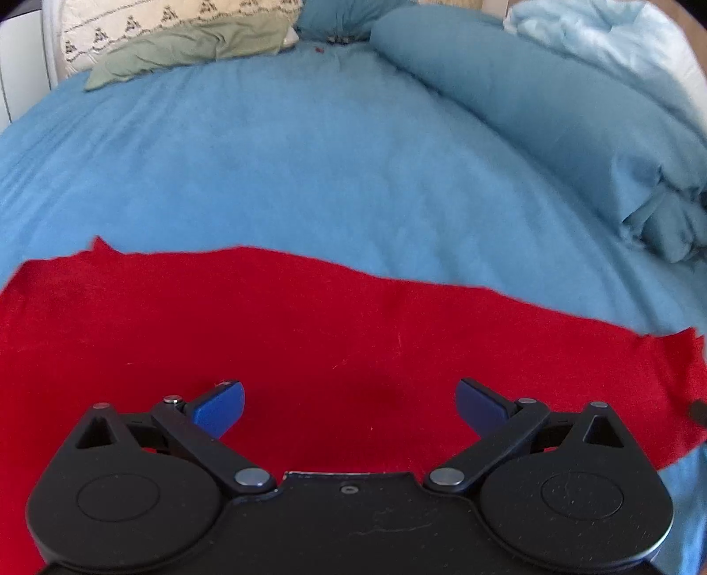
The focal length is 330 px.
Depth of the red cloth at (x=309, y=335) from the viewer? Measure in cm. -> 19.0 cm from the camera.
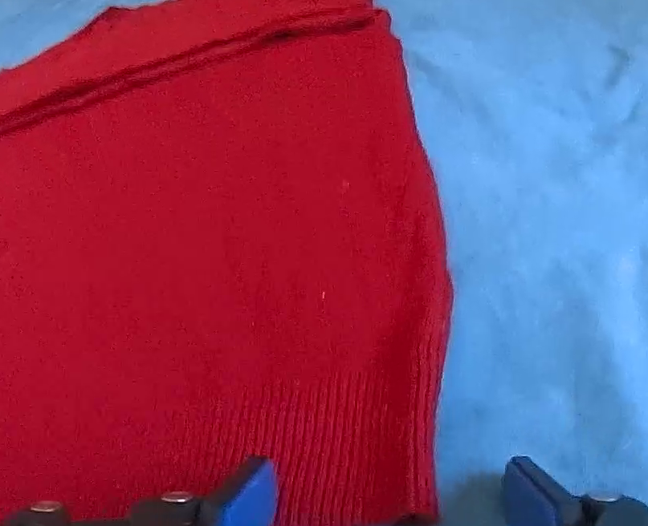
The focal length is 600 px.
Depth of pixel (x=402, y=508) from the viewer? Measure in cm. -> 15.9 cm from the camera.
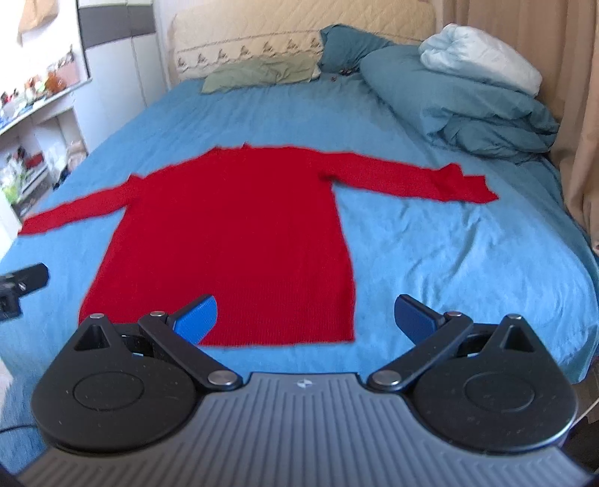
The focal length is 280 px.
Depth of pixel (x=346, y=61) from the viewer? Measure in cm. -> 143.1 cm from the camera.
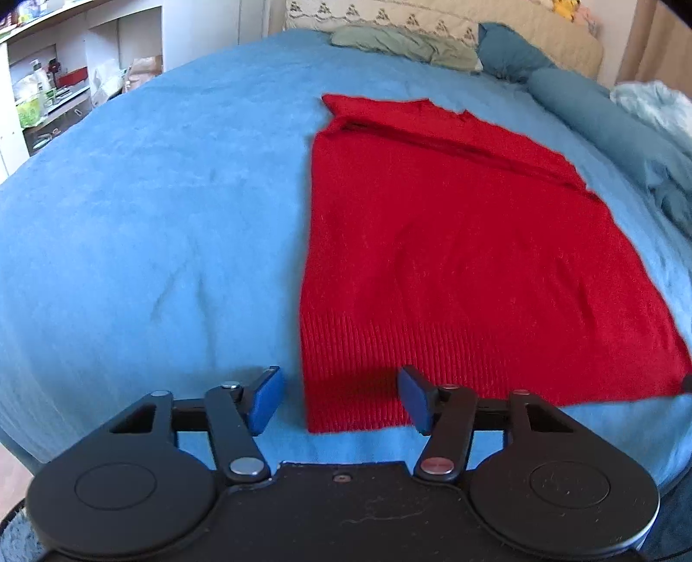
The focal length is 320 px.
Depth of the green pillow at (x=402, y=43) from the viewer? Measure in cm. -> 100.1 cm from the camera.
